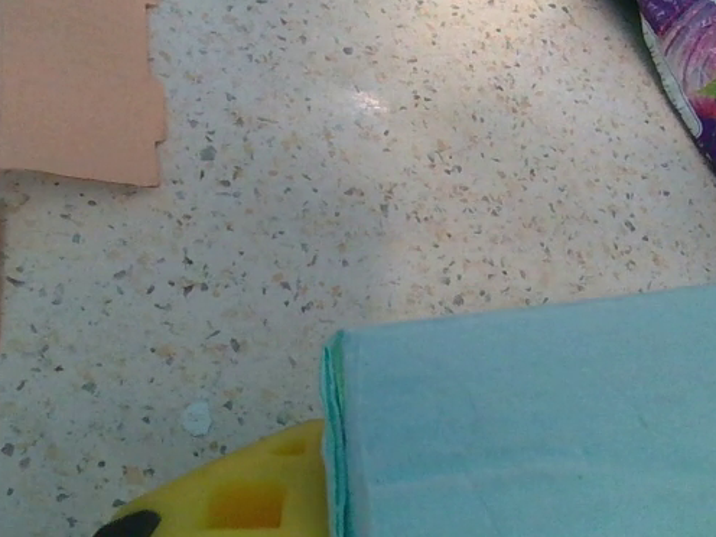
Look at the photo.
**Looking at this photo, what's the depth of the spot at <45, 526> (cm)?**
approximately 11.9 centimetres

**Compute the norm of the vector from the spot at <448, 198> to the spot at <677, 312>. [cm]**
approximately 11.0 centimetres

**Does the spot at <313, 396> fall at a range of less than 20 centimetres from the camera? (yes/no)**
yes

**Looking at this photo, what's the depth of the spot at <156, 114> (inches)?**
approximately 6.0 inches

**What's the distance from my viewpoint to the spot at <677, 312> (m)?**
approximately 0.078 metres

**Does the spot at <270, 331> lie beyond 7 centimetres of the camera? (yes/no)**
yes

